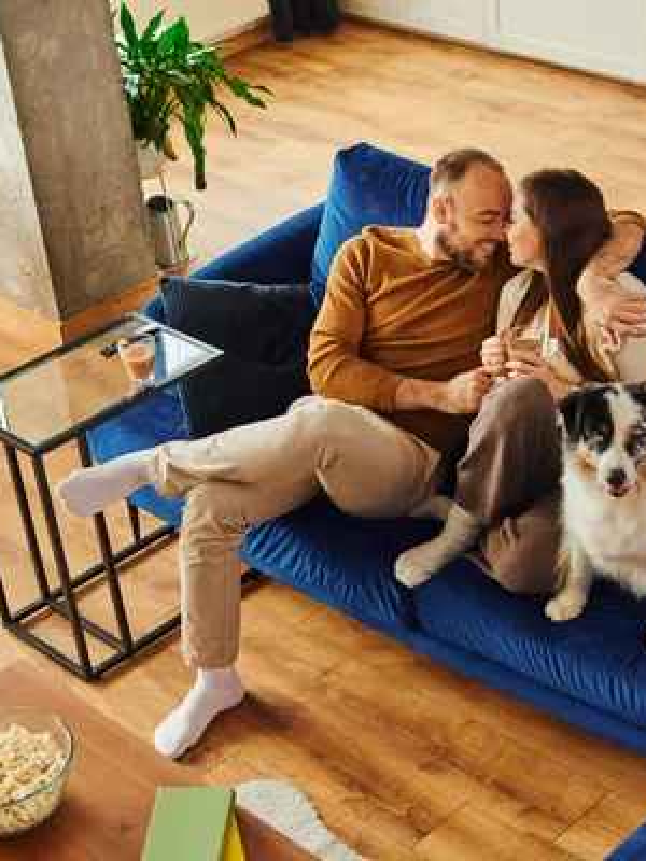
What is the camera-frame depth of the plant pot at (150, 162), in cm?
457.0
